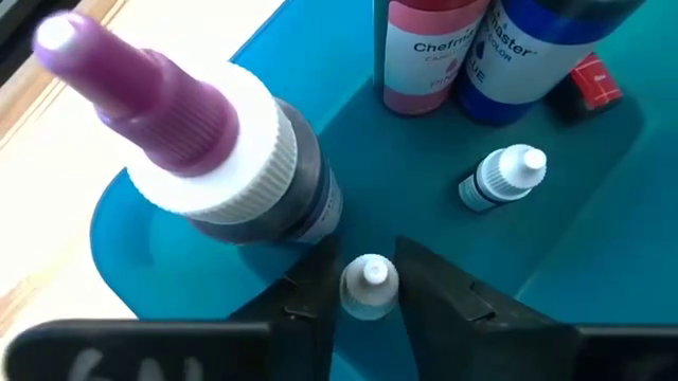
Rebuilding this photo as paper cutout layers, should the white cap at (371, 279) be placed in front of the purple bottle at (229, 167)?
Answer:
no
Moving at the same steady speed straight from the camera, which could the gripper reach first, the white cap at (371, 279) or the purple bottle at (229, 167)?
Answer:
the purple bottle
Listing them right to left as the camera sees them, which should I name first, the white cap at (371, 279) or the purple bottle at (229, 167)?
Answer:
the white cap
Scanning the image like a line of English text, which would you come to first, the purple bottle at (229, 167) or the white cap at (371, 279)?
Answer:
the purple bottle
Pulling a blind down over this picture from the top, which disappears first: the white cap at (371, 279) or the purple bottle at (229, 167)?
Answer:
the purple bottle
